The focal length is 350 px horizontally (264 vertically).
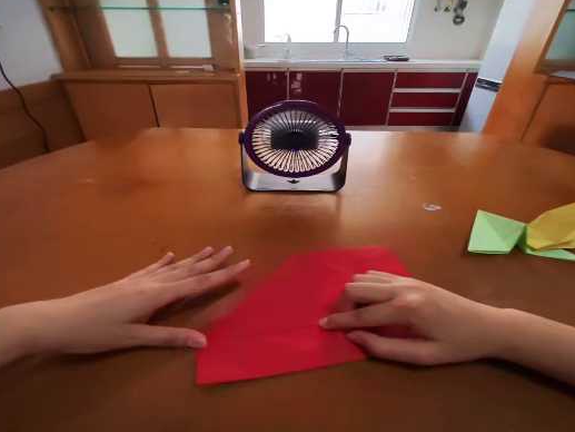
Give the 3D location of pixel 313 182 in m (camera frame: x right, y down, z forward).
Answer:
(0.043, -0.074, 0.569)

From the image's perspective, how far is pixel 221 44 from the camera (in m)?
1.658

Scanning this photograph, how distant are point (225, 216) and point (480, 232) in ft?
1.067

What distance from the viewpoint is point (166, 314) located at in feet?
1.078

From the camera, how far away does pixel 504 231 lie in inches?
16.96

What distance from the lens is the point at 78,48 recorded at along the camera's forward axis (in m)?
1.672

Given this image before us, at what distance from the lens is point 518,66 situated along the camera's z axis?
5.910ft

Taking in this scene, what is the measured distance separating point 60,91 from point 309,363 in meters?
1.912

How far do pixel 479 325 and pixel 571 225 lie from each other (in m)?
0.254

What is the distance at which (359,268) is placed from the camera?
0.373 m

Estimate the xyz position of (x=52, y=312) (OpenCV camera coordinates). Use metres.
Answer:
(-0.160, 0.087, 0.251)

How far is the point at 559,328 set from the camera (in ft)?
0.860

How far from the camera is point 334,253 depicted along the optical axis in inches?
15.55

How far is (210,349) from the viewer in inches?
11.30

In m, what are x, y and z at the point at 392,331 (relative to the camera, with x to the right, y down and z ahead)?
(0.081, 0.117, 0.284)
